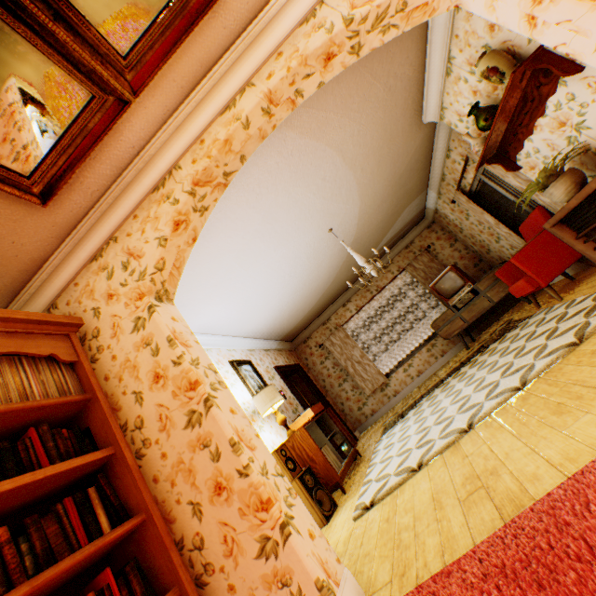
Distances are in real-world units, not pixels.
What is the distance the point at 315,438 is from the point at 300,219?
345 cm

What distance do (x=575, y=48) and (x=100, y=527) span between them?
376 centimetres

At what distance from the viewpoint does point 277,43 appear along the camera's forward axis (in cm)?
215

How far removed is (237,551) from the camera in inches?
65.8

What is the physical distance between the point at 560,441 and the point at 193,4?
10.8 ft

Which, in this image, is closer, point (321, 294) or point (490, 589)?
point (490, 589)

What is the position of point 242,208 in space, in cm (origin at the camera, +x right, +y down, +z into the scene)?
(-65, -106, 351)

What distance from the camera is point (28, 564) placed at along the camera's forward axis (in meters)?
1.29

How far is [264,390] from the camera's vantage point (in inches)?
178

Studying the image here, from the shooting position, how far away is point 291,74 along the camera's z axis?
2.14m

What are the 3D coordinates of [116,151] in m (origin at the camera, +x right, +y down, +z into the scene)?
(-1.35, -1.09, 2.22)

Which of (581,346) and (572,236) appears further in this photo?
(572,236)

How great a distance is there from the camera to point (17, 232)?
2.20 metres

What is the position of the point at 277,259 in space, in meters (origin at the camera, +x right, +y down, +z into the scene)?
(-0.34, -0.64, 4.90)

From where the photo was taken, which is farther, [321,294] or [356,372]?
[356,372]

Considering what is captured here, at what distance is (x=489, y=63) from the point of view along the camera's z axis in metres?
2.90

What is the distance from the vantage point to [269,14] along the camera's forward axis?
2.13 metres

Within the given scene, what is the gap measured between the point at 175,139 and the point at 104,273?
1.20 meters

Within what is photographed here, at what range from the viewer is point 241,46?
217cm

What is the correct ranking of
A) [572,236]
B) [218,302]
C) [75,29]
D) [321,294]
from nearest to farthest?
[75,29] → [572,236] → [218,302] → [321,294]

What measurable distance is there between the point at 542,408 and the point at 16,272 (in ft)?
13.3

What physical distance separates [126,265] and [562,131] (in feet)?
14.5

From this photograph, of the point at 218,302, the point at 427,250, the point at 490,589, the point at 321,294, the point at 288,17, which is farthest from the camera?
the point at 427,250
